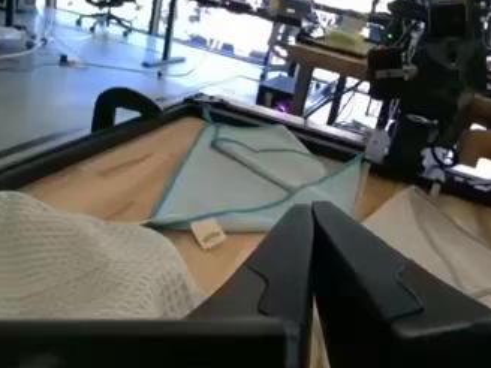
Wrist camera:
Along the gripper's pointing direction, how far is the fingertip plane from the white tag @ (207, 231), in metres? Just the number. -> 0.313
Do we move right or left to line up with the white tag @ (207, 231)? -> left
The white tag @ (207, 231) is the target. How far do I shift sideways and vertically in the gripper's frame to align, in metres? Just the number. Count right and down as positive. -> (-0.066, 0.187)
